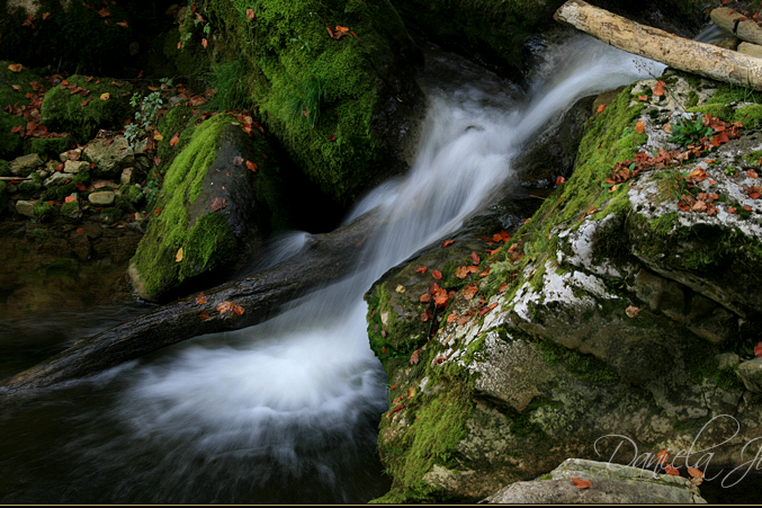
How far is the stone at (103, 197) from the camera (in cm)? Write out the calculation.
Endpoints: (87, 199), (115, 197)
Actual size ≈ 38.7 cm
Size in pixels = √((115 − 87)² + (199 − 197)²) = 28 px
Focal length ≈ 530 px
Distance = focal length × actual size / size in pixels = 530 × 38.7 / 28 = 732.5 cm
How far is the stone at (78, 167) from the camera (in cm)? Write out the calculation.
Endpoints: (63, 167), (90, 168)
Actual size ≈ 39.1 cm
Size in pixels = √((90 − 63)² + (168 − 167)²) = 27 px
Distance = focal length × actual size / size in pixels = 530 × 39.1 / 27 = 767.5 cm
